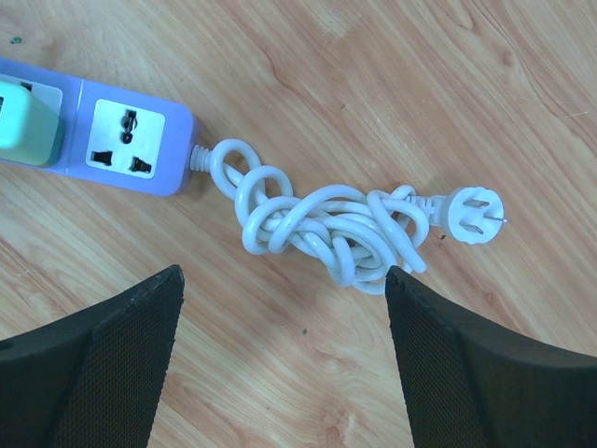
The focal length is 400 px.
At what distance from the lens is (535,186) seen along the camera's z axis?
0.273m

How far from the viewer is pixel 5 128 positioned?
0.150 meters

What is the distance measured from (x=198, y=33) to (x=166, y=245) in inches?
4.90

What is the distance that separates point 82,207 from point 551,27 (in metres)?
0.316

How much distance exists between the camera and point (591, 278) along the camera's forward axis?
0.947 ft

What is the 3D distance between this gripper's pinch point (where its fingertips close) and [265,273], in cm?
10.4

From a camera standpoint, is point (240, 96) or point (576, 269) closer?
point (240, 96)

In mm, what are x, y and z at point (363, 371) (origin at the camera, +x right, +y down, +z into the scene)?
(44, 99, 270)

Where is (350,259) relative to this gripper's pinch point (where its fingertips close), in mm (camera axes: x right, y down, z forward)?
(33, 0, 62)

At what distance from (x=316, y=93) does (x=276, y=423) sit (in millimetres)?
214

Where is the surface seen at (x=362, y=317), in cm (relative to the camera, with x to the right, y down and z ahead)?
(4.2, 6.2, 26.5)

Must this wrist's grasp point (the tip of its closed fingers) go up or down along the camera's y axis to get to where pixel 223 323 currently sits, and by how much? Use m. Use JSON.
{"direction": "down", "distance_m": 0.043}

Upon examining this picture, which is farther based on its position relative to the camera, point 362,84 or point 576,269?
point 576,269

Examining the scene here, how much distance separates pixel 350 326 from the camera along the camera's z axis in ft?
0.868

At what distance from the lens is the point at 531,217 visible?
275 mm

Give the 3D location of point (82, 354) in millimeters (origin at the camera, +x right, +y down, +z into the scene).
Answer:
(-43, 26, 80)

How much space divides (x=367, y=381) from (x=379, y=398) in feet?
0.052

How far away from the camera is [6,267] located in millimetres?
228

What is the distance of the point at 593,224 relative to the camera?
283 mm

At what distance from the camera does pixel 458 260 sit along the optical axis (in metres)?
0.271

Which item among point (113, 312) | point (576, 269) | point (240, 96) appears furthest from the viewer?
point (576, 269)

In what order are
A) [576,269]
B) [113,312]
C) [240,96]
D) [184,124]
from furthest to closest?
[576,269], [240,96], [184,124], [113,312]

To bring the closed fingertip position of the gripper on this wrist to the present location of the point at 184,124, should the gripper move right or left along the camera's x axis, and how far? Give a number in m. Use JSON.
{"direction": "left", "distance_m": 0.052}

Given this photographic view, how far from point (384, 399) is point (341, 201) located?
0.145 m

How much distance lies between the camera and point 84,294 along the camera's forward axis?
0.236 meters

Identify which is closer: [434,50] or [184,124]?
[184,124]

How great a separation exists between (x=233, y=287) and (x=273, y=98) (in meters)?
0.117
